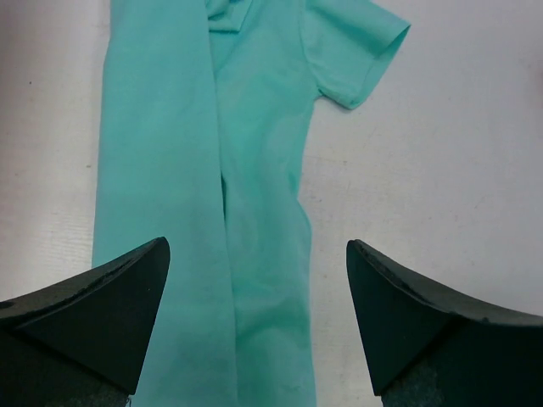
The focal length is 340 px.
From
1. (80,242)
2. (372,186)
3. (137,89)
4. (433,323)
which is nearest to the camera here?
(433,323)

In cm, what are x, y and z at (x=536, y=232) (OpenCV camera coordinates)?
(33.1, 3.2, 40.9)

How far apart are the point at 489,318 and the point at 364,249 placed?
6.3cm

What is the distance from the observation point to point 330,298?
0.313 metres

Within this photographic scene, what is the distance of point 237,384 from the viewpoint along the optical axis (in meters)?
0.255

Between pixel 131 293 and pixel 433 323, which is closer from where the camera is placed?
pixel 433 323

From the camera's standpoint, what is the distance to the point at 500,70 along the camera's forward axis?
0.464 metres

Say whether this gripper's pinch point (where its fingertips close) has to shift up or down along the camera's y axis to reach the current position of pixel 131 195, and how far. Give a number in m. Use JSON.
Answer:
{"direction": "up", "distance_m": 0.027}

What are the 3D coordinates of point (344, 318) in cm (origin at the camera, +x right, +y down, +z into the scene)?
(7.1, 10.4, 31.3)

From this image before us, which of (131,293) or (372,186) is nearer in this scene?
(131,293)

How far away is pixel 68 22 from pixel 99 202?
0.177 metres

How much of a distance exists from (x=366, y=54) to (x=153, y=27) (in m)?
0.240

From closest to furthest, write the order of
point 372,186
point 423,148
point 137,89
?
point 137,89
point 372,186
point 423,148

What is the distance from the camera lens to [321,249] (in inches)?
12.69

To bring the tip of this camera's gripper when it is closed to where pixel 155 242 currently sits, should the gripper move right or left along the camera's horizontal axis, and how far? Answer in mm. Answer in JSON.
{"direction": "left", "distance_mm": 41}

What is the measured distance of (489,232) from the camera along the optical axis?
1.274 ft

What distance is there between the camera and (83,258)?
0.861 ft

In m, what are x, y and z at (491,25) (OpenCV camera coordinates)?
(0.325, -0.267, 0.483)

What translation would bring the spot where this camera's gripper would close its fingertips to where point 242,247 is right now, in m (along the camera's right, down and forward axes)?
(-0.019, 0.018, 0.147)

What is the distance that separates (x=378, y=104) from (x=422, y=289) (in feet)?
1.119

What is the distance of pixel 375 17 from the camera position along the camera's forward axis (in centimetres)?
37.7

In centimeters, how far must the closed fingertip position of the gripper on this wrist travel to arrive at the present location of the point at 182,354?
15.5

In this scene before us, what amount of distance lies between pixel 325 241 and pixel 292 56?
205 millimetres

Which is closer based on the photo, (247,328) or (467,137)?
(247,328)

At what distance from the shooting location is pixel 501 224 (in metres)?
0.397

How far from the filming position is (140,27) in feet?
1.010

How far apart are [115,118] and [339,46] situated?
0.264m
